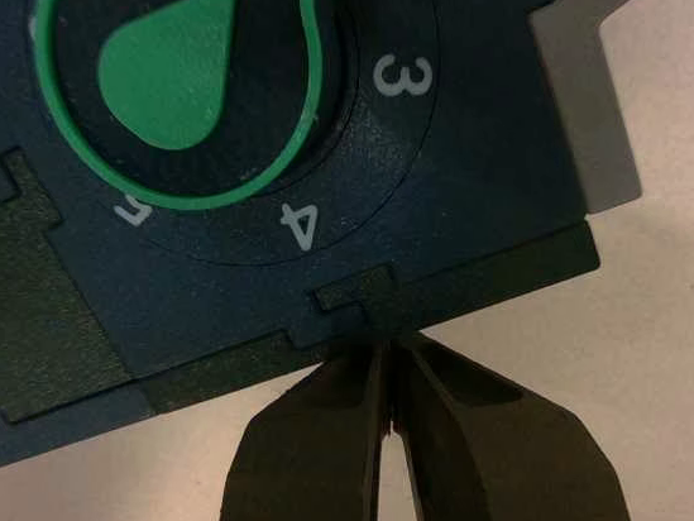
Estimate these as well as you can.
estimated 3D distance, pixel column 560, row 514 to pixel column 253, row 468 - 4.1 cm
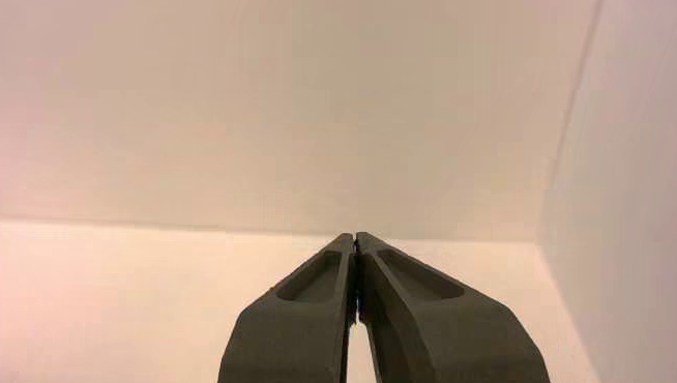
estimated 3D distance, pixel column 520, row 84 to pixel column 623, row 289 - 26.0 cm
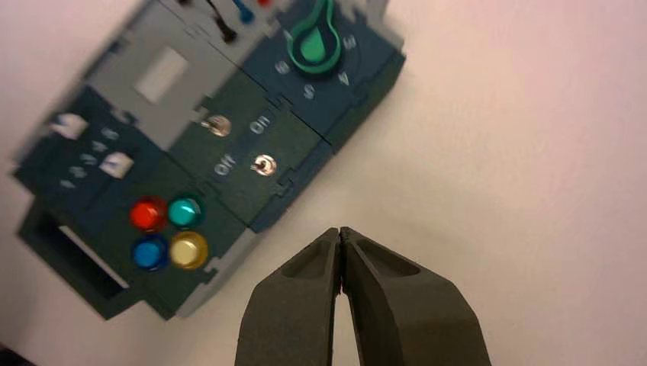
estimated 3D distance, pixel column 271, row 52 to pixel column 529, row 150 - 29.2 cm
